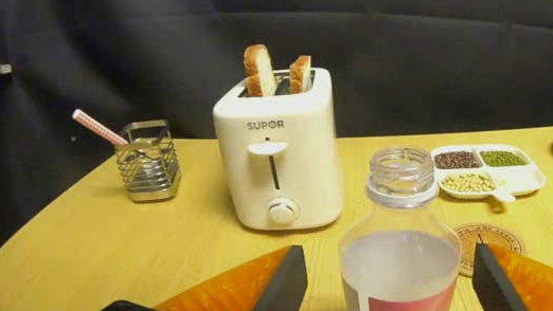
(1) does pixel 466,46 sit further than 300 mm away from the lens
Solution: Yes.
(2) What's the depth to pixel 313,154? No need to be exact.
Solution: Approx. 34 cm.
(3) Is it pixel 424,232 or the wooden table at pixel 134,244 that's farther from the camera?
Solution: The wooden table at pixel 134,244.
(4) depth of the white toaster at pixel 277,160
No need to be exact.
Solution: Approx. 34 cm.
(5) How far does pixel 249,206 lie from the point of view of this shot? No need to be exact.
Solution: Approx. 37 cm.
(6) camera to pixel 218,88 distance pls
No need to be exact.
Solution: Approx. 70 cm.
